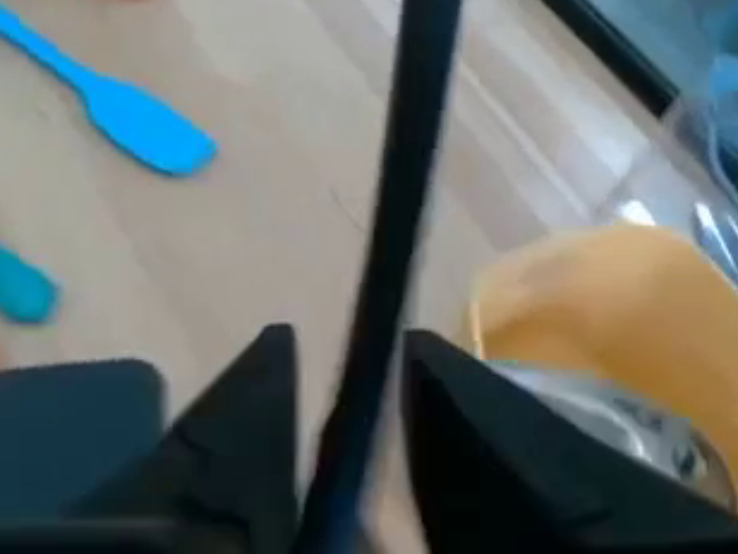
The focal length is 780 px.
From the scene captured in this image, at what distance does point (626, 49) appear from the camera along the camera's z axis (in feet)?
1.993

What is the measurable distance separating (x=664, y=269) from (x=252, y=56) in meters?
0.243

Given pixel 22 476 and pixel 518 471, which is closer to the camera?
pixel 518 471

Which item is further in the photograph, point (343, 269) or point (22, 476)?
point (343, 269)

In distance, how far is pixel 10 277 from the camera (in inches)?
11.23

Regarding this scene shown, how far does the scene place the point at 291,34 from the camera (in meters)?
0.463

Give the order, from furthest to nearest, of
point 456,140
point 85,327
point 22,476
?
point 456,140, point 85,327, point 22,476

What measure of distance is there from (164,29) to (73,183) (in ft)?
0.433

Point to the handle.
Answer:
(365, 368)

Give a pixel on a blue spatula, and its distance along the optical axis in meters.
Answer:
(49, 56), 0.361 meters

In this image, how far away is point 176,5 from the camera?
17.10 inches

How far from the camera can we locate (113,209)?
0.329m

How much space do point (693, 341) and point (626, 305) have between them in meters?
0.032

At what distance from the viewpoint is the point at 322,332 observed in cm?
34.0

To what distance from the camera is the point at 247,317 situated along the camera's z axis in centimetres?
32.7

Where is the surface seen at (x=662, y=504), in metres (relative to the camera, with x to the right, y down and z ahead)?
(0.023, 0.018, 0.066)

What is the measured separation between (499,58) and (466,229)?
0.186m

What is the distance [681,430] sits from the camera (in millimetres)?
331

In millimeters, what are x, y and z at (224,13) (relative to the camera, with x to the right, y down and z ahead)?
(-87, -157, 449)
